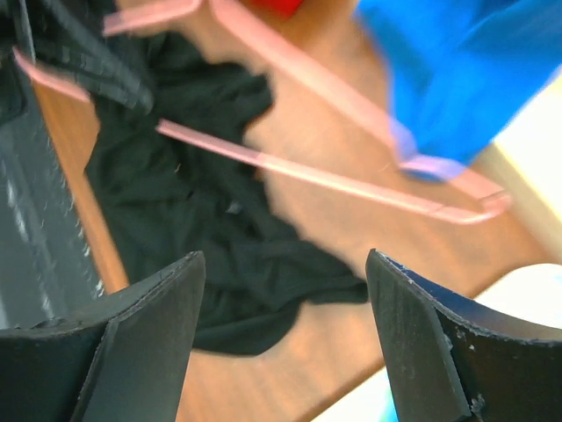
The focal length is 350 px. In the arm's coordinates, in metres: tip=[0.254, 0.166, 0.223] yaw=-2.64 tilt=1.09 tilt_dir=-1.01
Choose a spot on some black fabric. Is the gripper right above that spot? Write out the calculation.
Black fabric: at (172, 198)
Spot straight below the gripper: (308, 276)
Gap right in the image ~ -0.136 m
Gap up in the image ~ 0.078 m
Image right, in the arm's axes = (cos(yaw), sin(yaw)) = (cos(-2.64), sin(-2.64)) = (-0.877, -0.481)
Image up, in the arm's axes = (-sin(yaw), cos(yaw)) = (0.481, -0.877)
Move = gap right * image right + gap up * image up = -0.136 * (-0.877, -0.481) + 0.078 * (0.481, -0.877) = (0.157, -0.003) m
Target = tip + move = (0.254, 0.166) + (0.157, -0.003) = (0.411, 0.163) m
Distance to move = sqrt(0.157**2 + (-0.003)**2) = 0.157 m
Lined up (within 0.02 m)? 0.157 >= 0.02, so no
